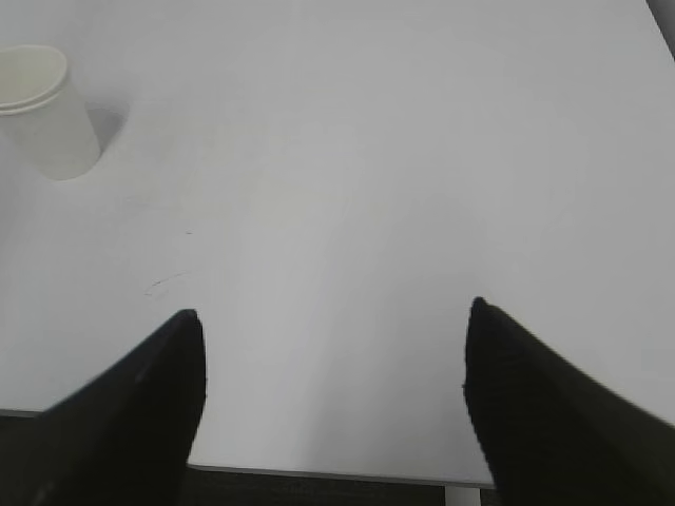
> If I wanted my jaws lined up with the cup, how far would I slide sideways?
21.0 cm to the left.
